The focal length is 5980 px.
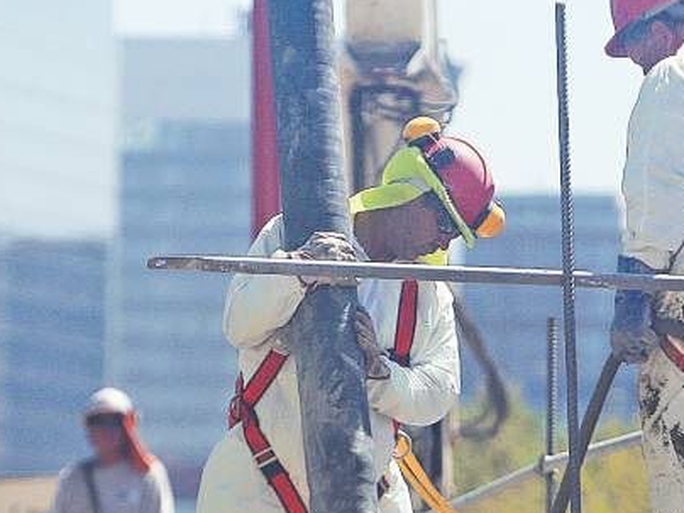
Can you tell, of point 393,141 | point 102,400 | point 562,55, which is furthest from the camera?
point 102,400

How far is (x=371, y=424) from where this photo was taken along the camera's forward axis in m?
14.7

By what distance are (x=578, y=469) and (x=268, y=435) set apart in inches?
75.2

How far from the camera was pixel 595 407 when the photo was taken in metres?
14.1

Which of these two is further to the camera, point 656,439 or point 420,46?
point 420,46

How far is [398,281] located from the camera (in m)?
15.2

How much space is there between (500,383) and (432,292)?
1123 cm

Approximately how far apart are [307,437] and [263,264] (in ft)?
4.28

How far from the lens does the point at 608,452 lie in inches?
709

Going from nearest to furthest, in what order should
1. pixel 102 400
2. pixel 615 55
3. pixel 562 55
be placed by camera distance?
pixel 562 55
pixel 615 55
pixel 102 400

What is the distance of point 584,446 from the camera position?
14063 millimetres

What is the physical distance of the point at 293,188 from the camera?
47.4ft

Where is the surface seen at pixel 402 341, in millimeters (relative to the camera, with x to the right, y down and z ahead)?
(153, 215, 15208)

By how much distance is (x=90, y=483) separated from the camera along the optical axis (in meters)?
27.2

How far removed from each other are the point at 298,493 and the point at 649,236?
110cm

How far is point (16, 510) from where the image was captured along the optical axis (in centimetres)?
3359

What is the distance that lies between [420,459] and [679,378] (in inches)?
280

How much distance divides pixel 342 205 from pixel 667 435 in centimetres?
119

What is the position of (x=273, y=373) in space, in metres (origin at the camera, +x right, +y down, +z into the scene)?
(-0.17, 0.29, 15.08)

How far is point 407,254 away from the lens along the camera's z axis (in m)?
15.6

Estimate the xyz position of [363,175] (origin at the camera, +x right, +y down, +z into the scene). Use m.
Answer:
(0.08, -0.29, 21.24)

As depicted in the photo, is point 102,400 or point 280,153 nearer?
point 280,153

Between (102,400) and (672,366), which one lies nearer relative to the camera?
(672,366)
